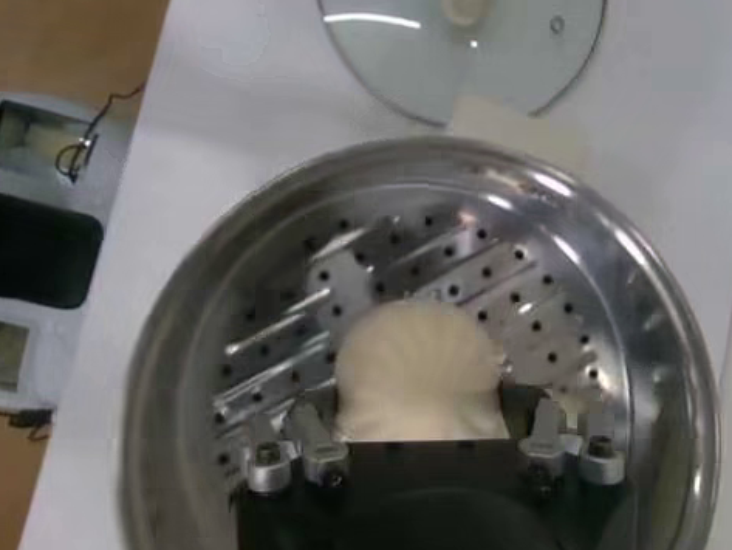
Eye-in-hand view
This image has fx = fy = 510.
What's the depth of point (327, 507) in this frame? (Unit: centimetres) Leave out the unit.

13.7

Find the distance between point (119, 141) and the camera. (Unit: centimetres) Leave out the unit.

98.4

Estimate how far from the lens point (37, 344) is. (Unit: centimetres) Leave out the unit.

95.0

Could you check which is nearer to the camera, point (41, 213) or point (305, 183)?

point (305, 183)

